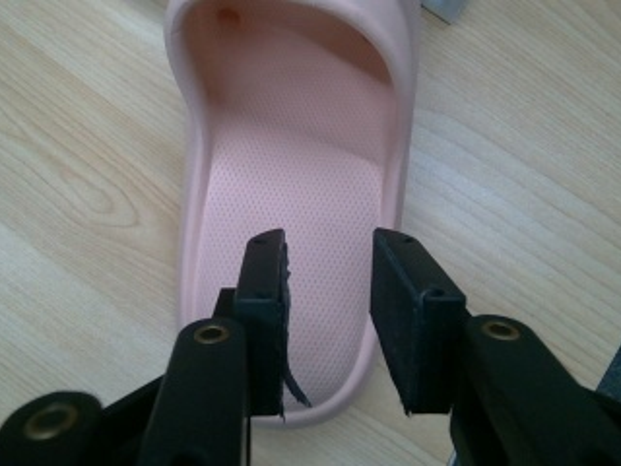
### For this image, determine the depth of the spot at (561, 140).
roughly 21.2 centimetres

### For this image, determine the depth of the spot at (412, 136).
roughly 20.7 centimetres

### For this image, determine the depth of the spot at (592, 121).
roughly 21.4 centimetres

### For this image, determine the depth of the spot at (212, 131).
roughly 16.4 centimetres

### For this image, determine the depth of the spot at (307, 189).
roughly 16.8 centimetres

### For this image, determine the depth of the spot at (468, 301).
roughly 19.9 centimetres

### does the camera sit more than 8.4 centimetres from the spot at (400, 412)
Answer yes or no.
yes

